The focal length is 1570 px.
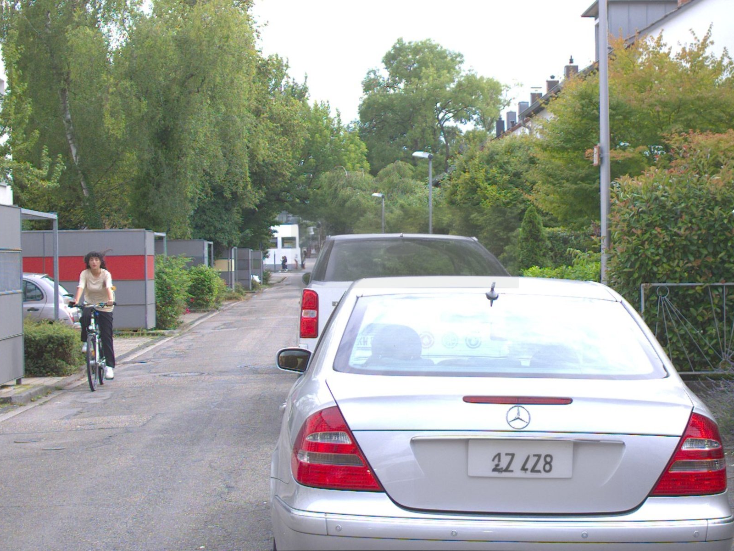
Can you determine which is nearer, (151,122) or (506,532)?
(506,532)

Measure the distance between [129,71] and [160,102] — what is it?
141 centimetres

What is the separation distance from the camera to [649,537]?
5.43 meters

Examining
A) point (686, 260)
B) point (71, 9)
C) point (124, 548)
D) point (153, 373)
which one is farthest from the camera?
point (71, 9)

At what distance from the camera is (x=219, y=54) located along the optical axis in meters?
47.9

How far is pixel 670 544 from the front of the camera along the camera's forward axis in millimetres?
5391

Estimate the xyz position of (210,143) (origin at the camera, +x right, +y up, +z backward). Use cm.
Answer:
(-485, 407, -4884)

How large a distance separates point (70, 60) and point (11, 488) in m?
40.2

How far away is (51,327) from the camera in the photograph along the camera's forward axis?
23407mm

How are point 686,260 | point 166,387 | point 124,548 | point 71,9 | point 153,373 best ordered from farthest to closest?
point 71,9, point 153,373, point 166,387, point 686,260, point 124,548

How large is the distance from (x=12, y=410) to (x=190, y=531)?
8921mm

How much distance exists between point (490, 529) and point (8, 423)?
1131 centimetres

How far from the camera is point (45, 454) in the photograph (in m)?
12.8

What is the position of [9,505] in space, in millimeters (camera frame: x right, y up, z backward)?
(-2304, -1475, -10174)

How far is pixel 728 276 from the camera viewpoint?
15.0 m

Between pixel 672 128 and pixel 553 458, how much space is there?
14055 mm

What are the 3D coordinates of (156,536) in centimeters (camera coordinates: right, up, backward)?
(-118, -145, -883)

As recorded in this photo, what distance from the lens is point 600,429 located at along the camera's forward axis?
215 inches

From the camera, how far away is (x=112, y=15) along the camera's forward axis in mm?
49919

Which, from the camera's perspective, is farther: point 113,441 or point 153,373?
point 153,373

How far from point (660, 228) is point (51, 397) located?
777cm

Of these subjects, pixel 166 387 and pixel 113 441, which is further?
pixel 166 387

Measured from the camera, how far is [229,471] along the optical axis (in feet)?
37.2
